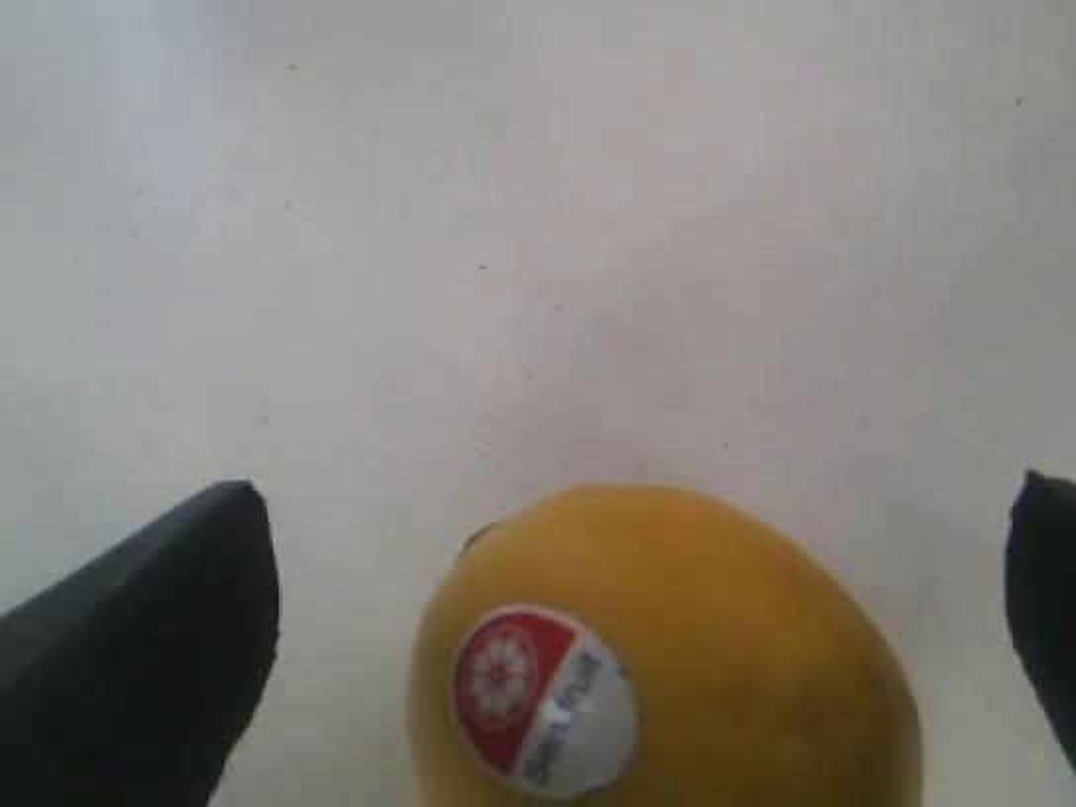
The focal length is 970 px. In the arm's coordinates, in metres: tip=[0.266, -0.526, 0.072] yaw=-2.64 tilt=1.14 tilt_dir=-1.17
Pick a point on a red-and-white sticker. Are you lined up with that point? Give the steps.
Red-and-white sticker: at (542, 689)
Where the gripper would land if lowered straight down: (642, 547)
Gap right in the image ≈ -0.011 m
Gap up in the image ≈ -0.020 m
Image right, in the arm's axes = (cos(yaw), sin(yaw)) = (cos(-2.64), sin(-2.64)) = (-0.877, -0.481)
Image up, in the arm's axes = (-sin(yaw), cos(yaw)) = (0.481, -0.877)
Move = gap right × image right + gap up × image up = -0.011 × (-0.877, -0.481) + (-0.020) × (0.481, -0.877) = (0.000, 0.023) m
New position = tip + move = (0.266, -0.526) + (0.000, 0.023) = (0.266, -0.503) m
Distance to move = √(0.000² + 0.023²) = 0.023 m
Lined up (within 0.02 m)? 0.023 ≥ 0.02, so no
